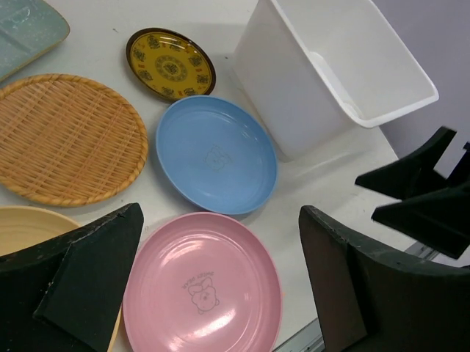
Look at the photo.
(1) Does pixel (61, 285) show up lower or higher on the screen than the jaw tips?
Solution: In the image, pixel (61, 285) appears lower than the jaw tips.
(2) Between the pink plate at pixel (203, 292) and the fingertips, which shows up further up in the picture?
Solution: The fingertips are further up in the picture.
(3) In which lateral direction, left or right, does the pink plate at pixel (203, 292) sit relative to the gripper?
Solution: I'm going with left.
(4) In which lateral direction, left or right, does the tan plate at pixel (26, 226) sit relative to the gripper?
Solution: I'm going with left.
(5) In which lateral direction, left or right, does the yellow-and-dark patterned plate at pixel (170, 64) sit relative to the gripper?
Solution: I'm going with left.
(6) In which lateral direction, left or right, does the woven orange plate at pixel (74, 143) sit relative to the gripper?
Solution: I'm going with left.
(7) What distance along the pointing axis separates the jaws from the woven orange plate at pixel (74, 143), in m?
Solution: Still 0.169 meters.
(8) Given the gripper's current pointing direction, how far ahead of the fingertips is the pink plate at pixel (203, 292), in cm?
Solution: 3.4 centimeters.
